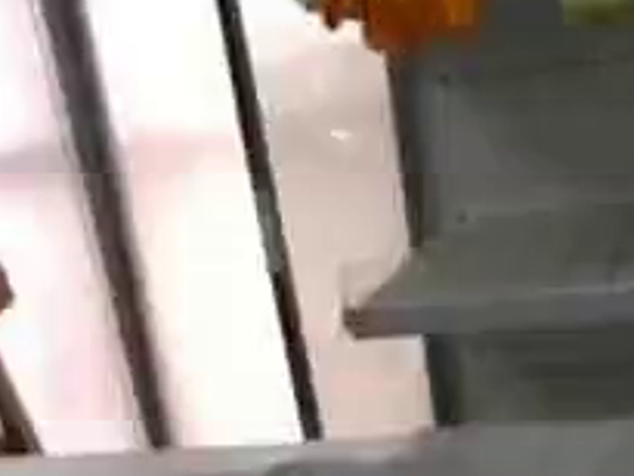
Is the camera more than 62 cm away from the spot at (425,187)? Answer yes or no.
Yes.
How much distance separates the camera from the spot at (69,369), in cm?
Around 216.4 cm.
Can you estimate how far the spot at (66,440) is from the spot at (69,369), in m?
Around 0.158 m.
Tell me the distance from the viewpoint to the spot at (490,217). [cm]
Around 147.3 cm.
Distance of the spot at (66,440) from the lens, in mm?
Around 2208 mm.
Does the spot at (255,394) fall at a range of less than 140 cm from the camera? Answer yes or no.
No.
